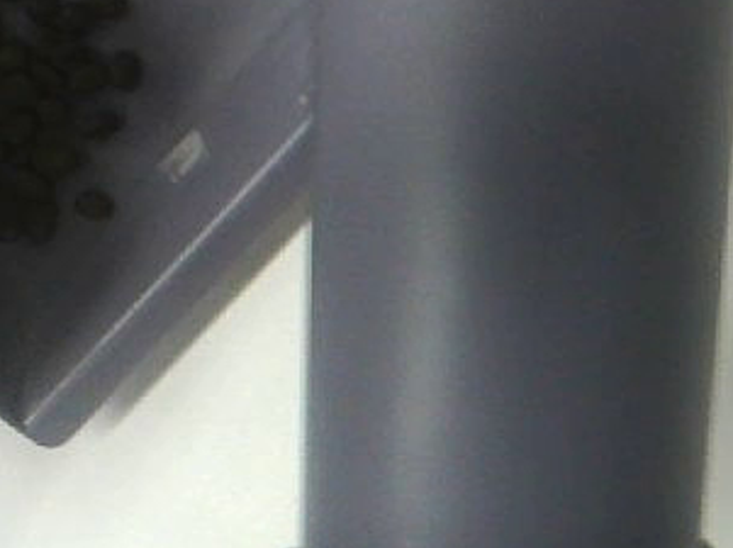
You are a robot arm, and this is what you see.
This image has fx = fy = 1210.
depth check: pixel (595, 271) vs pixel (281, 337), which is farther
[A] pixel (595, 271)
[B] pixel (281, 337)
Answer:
B
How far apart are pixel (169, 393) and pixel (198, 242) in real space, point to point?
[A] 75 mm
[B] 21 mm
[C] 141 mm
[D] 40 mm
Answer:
D
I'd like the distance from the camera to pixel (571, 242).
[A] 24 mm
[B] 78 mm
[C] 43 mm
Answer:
B
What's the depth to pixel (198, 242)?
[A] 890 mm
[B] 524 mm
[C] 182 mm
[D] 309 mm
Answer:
D
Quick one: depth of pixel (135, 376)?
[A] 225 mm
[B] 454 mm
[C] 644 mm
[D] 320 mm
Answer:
D
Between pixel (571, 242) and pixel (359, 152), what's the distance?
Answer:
16 mm
